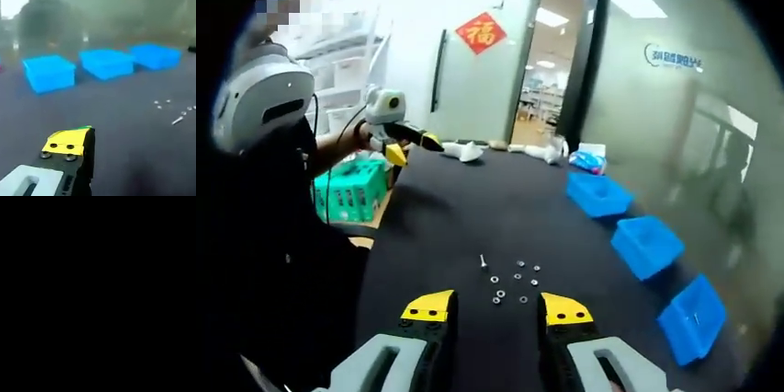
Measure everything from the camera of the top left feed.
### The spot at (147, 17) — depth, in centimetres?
Approximately 80.6 centimetres

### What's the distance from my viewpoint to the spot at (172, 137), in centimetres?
Approximately 25.3 centimetres

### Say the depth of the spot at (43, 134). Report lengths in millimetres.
Approximately 284 millimetres

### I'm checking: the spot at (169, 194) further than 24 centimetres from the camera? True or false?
False

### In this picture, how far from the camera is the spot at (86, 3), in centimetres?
Approximately 65.7 centimetres

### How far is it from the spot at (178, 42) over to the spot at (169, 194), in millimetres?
Approximately 1006 millimetres

